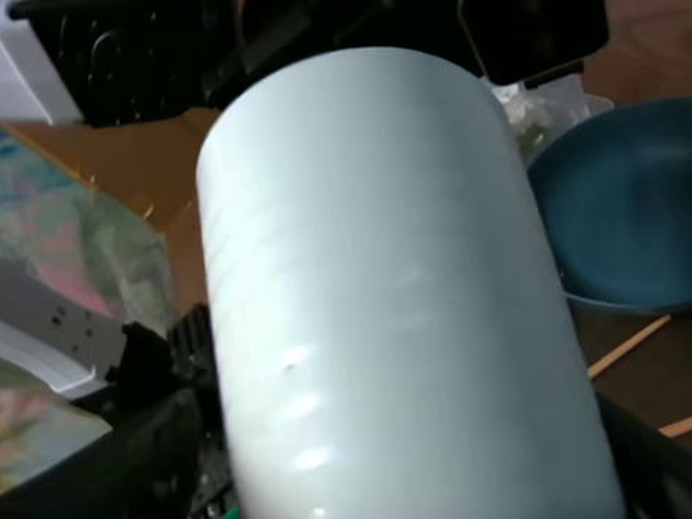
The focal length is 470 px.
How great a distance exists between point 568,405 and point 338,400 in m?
0.034

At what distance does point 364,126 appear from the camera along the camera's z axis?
0.080 metres

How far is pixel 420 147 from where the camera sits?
79 millimetres

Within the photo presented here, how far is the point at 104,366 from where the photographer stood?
1.413 feet

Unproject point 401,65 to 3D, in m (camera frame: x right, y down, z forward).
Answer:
(0.011, -0.036, 0.087)

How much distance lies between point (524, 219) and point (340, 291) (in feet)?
0.119

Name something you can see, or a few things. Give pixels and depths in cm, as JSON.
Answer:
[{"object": "cup", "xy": [391, 289], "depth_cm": 6.9}, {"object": "dark blue plate", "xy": [678, 202], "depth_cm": 35.7}]

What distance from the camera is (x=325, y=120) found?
0.267 ft

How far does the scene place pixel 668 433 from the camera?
0.941 ft

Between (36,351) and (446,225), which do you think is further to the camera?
(36,351)

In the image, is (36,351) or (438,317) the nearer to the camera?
(438,317)

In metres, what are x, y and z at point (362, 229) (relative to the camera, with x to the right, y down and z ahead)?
(0.003, -0.005, 0.073)

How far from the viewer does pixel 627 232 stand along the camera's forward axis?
37.3 centimetres

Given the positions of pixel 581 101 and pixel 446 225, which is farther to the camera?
pixel 581 101

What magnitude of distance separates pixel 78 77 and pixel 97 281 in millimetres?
860

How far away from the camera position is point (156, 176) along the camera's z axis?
0.912 meters

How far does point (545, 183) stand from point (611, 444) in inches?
15.07

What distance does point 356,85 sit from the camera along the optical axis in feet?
0.274
